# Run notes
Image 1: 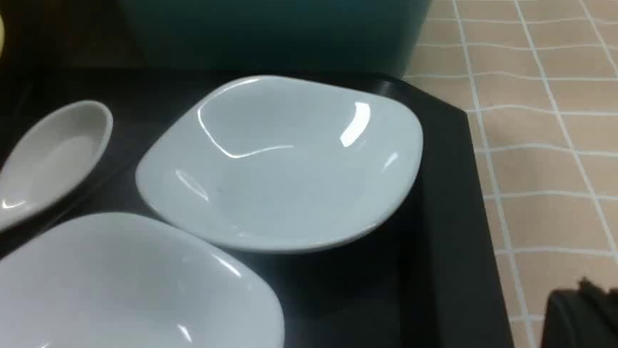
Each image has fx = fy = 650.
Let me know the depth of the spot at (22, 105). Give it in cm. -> 41.5
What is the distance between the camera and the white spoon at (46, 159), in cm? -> 35.7
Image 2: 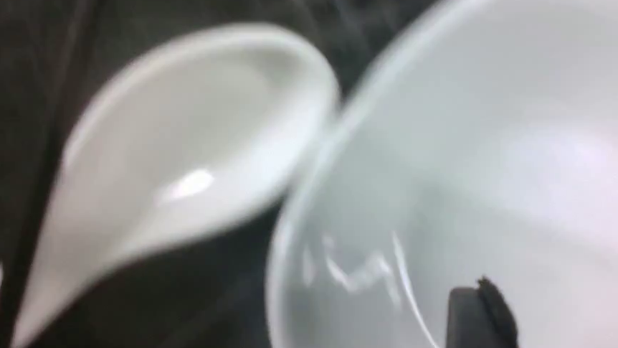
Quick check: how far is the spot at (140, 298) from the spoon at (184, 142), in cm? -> 4.0
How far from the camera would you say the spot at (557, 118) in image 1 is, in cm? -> 38.8
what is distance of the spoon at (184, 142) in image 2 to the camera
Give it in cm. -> 15.7
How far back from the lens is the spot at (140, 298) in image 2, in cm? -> 16.3
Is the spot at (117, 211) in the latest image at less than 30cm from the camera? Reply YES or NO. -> YES
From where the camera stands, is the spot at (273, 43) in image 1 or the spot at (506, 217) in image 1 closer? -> spot at (506, 217) in image 1
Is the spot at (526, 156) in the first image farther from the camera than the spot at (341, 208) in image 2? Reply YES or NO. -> YES
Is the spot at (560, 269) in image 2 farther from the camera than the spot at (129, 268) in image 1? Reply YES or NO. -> NO
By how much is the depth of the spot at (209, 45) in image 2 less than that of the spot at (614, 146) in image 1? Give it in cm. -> 21.2
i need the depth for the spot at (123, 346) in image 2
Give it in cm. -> 16.3
